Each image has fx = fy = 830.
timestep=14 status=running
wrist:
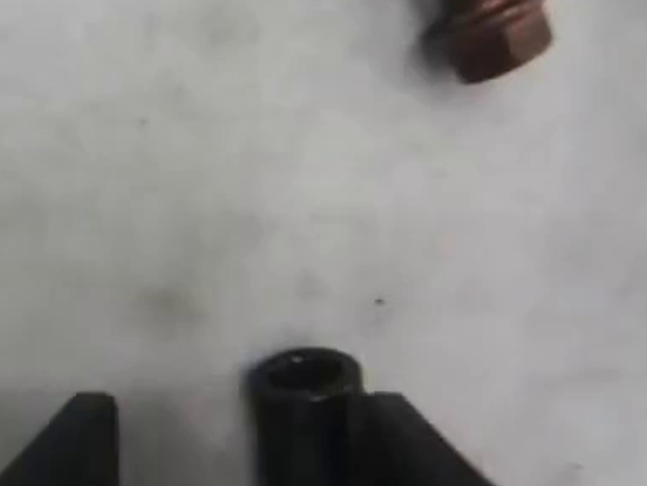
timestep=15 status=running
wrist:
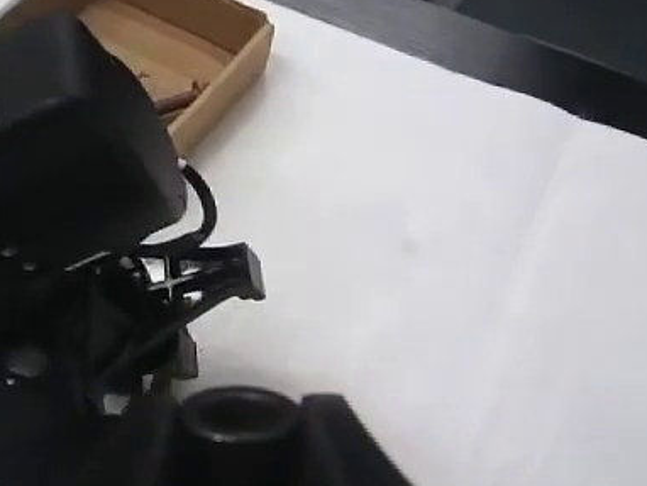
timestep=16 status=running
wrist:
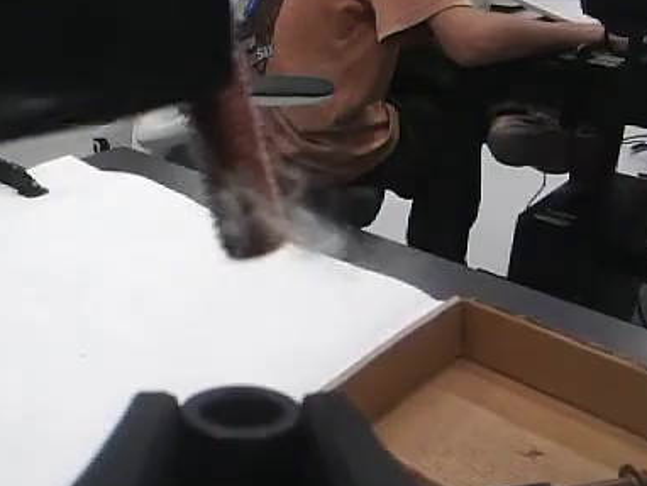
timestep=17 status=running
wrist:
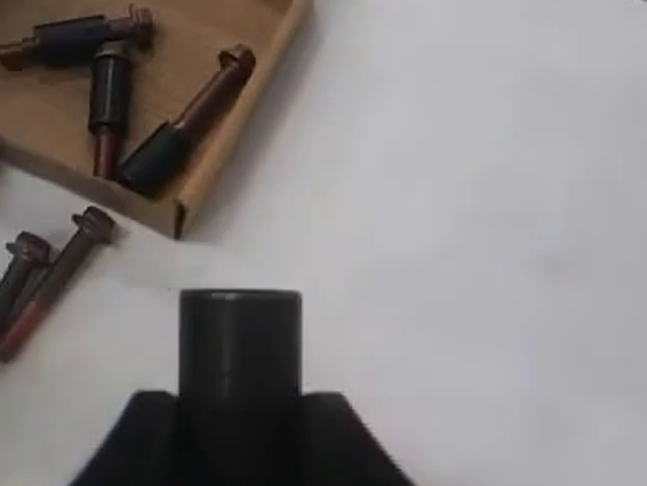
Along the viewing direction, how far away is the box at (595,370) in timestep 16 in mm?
Approx. 492 mm
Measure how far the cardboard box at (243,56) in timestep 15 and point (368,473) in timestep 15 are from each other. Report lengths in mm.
Approx. 459 mm
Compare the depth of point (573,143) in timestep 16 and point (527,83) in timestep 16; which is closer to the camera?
Point (527,83) in timestep 16
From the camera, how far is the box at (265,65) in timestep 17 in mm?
Approx. 359 mm
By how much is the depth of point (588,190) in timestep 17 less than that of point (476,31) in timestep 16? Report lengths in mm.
910 mm
